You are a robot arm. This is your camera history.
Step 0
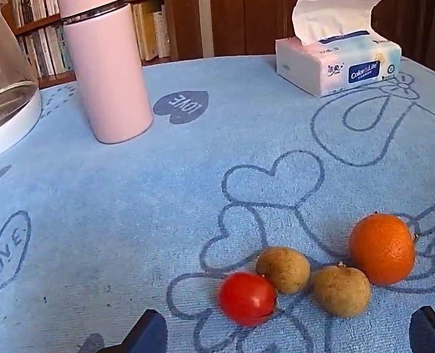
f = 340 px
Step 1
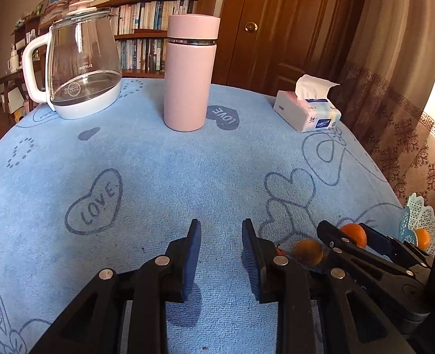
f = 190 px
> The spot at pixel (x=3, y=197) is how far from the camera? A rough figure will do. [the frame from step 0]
279 millimetres
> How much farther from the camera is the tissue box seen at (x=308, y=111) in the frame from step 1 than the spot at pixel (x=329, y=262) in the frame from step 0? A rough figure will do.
110 millimetres
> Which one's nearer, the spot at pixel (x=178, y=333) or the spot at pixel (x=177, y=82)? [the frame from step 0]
The spot at pixel (x=178, y=333)
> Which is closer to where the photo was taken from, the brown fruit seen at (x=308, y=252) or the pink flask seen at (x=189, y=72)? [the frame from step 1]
The brown fruit
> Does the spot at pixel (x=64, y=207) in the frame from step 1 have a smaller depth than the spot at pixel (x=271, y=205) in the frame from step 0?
Yes
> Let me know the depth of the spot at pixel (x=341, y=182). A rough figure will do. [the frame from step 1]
242 millimetres
